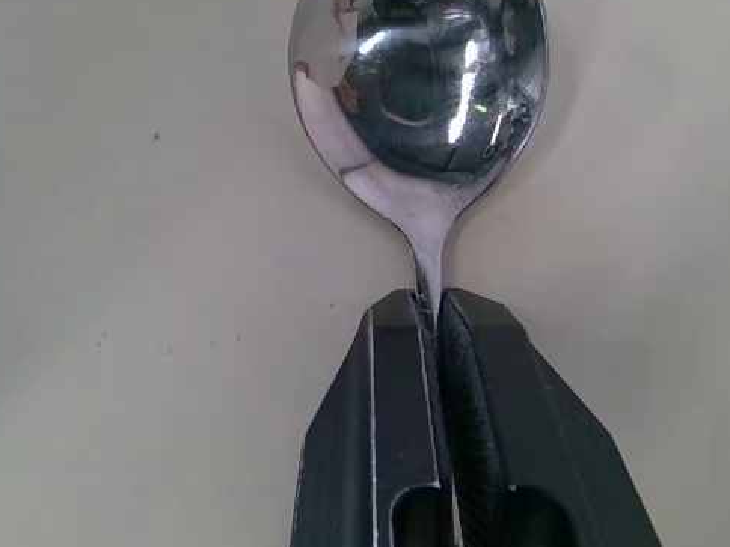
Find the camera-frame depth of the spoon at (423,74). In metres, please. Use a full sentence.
Along the camera's viewing axis, the spoon at (423,74) is 0.098 m out.
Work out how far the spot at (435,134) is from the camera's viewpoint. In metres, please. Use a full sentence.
The distance from the camera to the spot at (435,134) is 0.098 m.
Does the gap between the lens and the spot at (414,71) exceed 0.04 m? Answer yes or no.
yes
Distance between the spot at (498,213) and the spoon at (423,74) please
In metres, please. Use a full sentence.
distance from the spot at (498,213) to the spoon at (423,74) is roughly 0.028 m
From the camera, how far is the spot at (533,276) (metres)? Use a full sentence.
The distance from the camera to the spot at (533,276) is 0.103 m.
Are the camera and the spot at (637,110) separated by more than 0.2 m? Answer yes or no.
no
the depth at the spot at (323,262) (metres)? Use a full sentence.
The estimated depth of the spot at (323,262) from the camera is 0.107 m.
